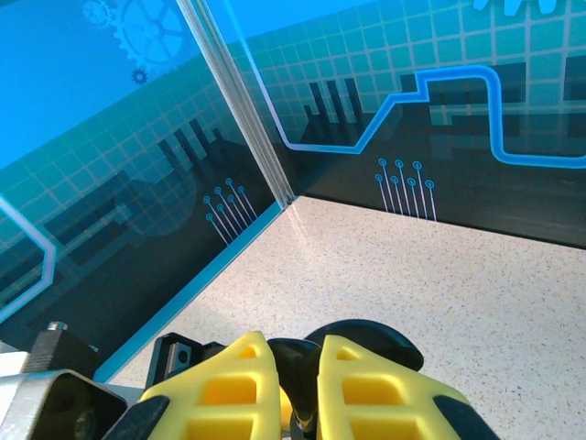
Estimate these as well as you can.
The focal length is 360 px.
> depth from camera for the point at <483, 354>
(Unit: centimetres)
47.7 cm
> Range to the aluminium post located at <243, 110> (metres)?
0.857 m
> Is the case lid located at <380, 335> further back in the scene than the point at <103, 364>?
nope
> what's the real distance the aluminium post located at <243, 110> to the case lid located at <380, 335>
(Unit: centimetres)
81.8 cm
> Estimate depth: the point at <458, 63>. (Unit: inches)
19.4 in
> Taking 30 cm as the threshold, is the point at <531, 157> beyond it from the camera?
yep
